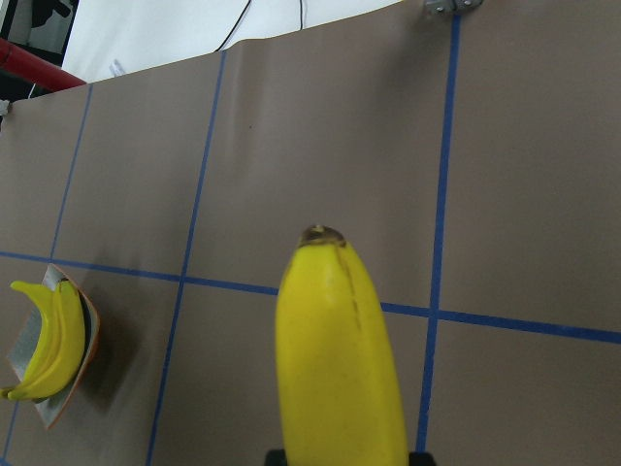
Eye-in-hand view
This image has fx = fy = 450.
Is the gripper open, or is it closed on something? Closed on a banana
Give me the depth of the held banana at (340, 359). 5.3 in
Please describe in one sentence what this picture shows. A yellow banana is held close to the camera above a brown surface marked with blue lines, while further yellow bananas rest in a small container at the left.
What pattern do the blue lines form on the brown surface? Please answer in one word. Grid
Estimate, in the real 3D scene, the distance from the held banana at (340, 359) to the surface at (81, 212). 35.3 in
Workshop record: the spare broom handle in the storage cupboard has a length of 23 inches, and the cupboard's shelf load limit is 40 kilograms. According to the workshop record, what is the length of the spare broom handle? 23 inches
Need to know the nearer one: the surface at (81, 212) or the surface at (466, 411). The surface at (466, 411)
